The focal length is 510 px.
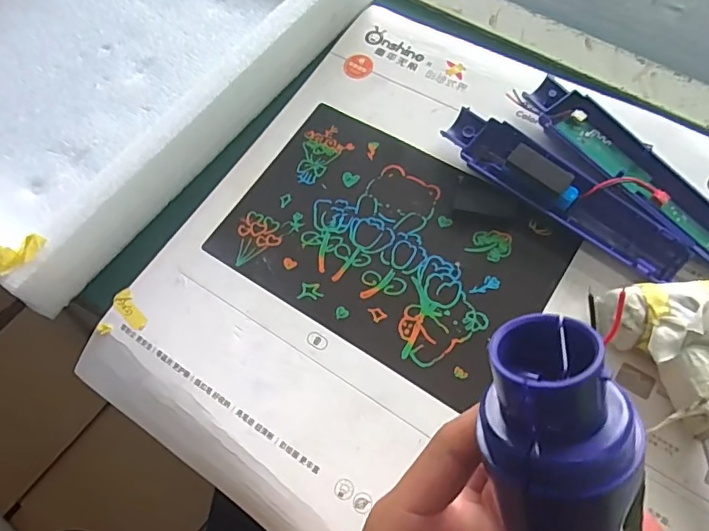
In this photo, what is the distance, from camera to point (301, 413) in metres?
0.30

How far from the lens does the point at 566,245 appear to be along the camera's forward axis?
0.33 m

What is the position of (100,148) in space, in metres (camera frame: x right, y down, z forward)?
(-0.185, -0.085, 0.371)

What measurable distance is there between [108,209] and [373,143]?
18.6 centimetres

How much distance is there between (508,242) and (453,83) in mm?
139

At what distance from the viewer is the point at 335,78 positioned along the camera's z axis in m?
0.40

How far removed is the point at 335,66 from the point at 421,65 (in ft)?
0.22

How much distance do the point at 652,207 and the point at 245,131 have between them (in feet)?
0.94

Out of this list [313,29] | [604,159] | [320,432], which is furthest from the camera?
[313,29]

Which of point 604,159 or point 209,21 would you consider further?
point 209,21

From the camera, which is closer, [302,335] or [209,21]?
[302,335]

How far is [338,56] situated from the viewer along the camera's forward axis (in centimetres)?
40.9

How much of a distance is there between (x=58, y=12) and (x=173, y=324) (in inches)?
11.71

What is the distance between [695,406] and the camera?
0.849 ft

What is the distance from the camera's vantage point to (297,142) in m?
0.38

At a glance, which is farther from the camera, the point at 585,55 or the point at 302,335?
the point at 585,55

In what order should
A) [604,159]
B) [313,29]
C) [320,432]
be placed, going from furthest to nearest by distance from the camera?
[313,29] > [604,159] > [320,432]

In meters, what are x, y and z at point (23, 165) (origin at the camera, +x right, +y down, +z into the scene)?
(-0.239, -0.072, 0.367)

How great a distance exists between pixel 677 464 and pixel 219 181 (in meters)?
0.34

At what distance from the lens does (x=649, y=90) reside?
1.238 feet

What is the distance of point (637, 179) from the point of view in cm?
32.8

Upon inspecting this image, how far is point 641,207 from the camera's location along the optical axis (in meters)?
0.32

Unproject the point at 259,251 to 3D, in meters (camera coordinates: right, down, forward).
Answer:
(-0.065, -0.010, 0.349)
